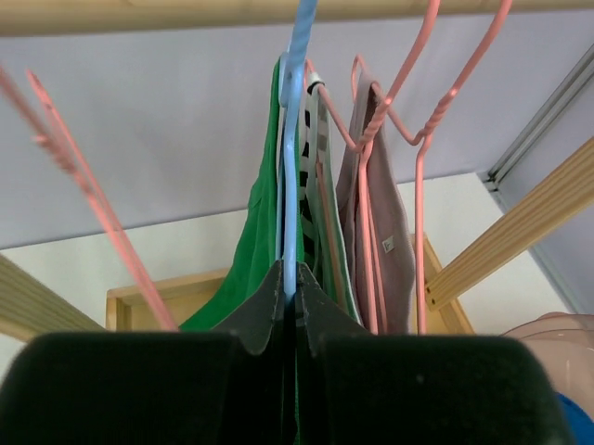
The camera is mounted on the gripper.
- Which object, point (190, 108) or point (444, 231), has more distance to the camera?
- point (444, 231)
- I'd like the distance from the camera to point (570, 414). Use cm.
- roughly 52.2 cm
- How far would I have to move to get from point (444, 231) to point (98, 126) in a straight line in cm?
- roughly 66.0 cm
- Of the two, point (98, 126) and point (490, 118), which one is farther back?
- point (490, 118)
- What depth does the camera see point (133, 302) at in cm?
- roughly 59.7 cm
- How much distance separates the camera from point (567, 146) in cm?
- roughly 72.0 cm
